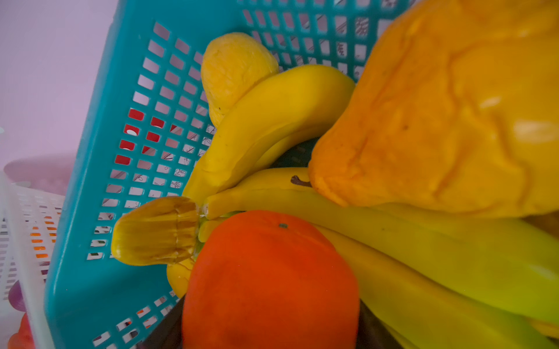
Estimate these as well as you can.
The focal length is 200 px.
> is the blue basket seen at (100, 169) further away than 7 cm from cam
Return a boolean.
true
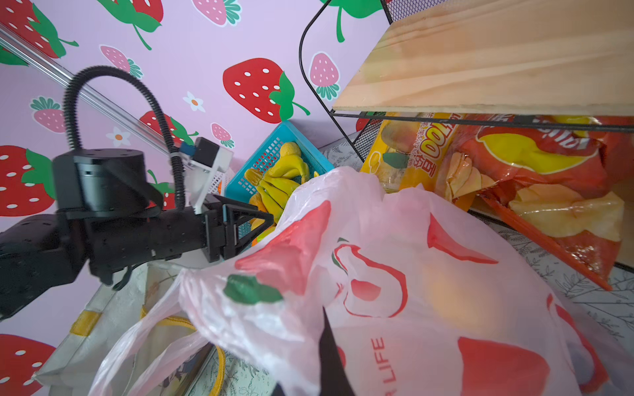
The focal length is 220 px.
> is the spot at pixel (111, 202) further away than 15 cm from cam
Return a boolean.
true
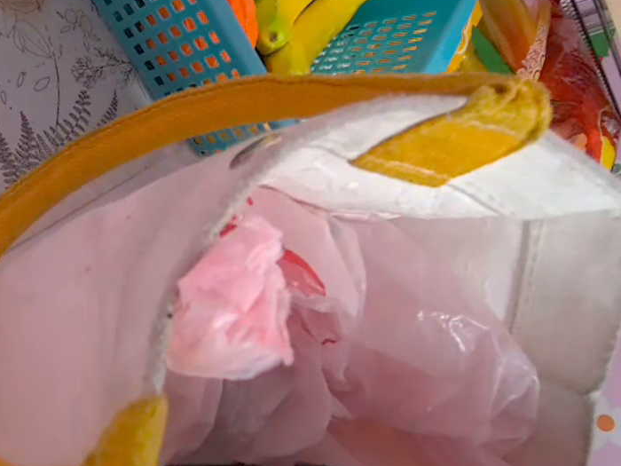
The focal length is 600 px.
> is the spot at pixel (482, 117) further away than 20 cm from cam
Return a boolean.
false
